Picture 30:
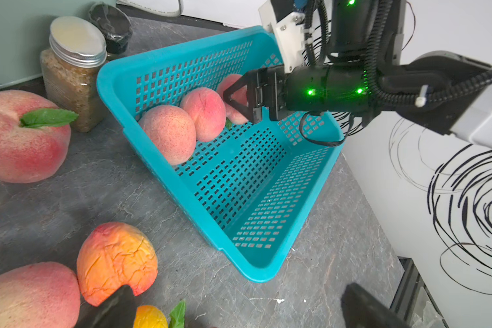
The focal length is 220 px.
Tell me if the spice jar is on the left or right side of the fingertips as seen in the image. left
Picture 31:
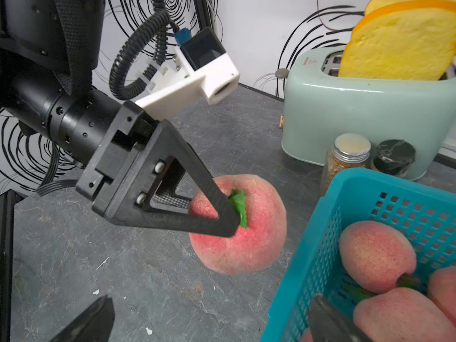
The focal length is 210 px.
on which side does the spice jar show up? right
